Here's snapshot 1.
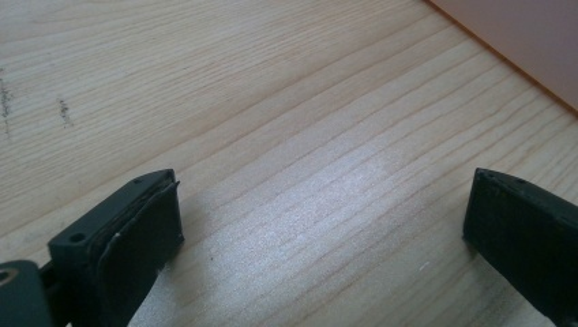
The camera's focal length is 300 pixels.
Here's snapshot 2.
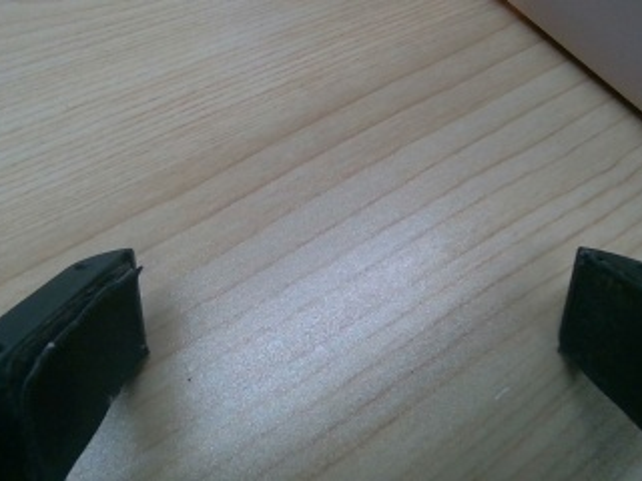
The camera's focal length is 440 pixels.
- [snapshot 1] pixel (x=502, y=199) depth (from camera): 0.07 metres
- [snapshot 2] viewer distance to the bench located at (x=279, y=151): 0.12 metres
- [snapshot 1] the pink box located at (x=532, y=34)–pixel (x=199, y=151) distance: 0.14 metres
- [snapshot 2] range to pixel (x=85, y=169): 0.12 metres
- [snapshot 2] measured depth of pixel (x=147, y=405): 0.09 metres
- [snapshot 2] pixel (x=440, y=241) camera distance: 0.11 metres
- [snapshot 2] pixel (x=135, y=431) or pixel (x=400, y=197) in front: pixel (x=135, y=431)
